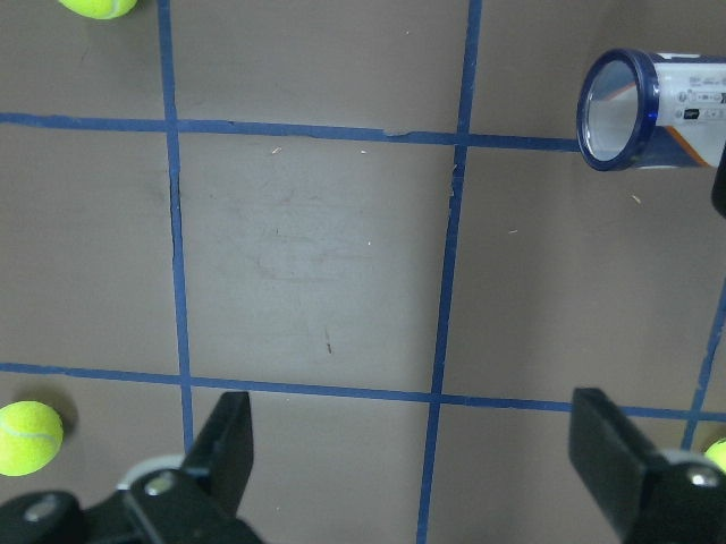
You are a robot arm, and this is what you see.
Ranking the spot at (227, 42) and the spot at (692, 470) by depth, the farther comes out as the spot at (227, 42).
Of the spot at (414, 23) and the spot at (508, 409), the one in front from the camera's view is the spot at (414, 23).
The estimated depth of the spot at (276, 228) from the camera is 45.9 centimeters.
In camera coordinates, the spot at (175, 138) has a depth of 44.1 centimeters.
